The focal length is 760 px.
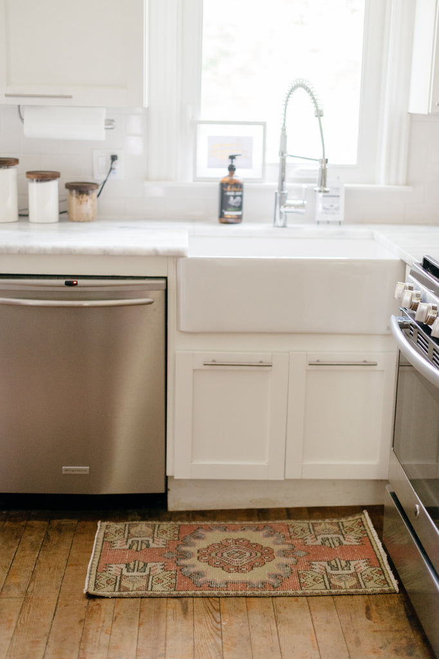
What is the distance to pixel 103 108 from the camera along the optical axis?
9.32 ft

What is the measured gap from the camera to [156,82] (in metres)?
2.96

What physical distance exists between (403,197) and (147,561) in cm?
175

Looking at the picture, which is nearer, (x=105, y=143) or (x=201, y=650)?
(x=201, y=650)

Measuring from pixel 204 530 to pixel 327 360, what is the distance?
2.30 feet

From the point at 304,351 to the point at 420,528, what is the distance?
74cm

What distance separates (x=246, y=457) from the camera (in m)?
2.58

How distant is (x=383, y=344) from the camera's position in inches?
99.0

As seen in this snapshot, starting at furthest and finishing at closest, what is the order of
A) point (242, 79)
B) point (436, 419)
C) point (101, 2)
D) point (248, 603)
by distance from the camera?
1. point (242, 79)
2. point (101, 2)
3. point (248, 603)
4. point (436, 419)

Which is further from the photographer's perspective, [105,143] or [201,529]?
[105,143]

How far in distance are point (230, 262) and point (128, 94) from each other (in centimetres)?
74

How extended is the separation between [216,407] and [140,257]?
0.56m

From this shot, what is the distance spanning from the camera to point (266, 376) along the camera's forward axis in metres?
2.51

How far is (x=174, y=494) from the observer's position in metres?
2.67

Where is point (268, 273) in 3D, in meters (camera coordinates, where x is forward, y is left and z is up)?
(2.41, -0.16, 0.18)

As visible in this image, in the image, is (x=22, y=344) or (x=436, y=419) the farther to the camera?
(x=22, y=344)

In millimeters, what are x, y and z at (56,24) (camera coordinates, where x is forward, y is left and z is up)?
(2586, 556, 1043)

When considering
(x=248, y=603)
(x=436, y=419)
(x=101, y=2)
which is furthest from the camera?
(x=101, y=2)

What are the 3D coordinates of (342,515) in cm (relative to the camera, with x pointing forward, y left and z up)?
(265, -43, -65)

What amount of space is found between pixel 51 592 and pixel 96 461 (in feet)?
1.57

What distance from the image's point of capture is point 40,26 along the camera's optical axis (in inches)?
102

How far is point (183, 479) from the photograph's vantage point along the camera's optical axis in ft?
8.69

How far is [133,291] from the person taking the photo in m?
2.40
